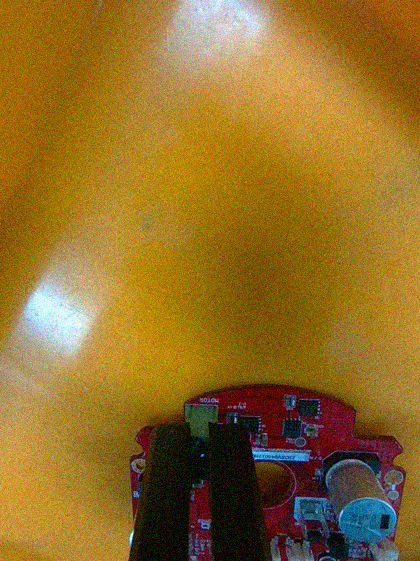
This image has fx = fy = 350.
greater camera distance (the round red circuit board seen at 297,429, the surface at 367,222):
round red circuit board seen at 297,429
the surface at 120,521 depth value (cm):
14.0
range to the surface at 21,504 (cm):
13.9
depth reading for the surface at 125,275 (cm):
9.7
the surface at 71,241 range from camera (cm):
9.4
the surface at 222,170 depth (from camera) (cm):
8.4
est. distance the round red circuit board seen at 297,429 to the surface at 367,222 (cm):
6.9
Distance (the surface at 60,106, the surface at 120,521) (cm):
15.4
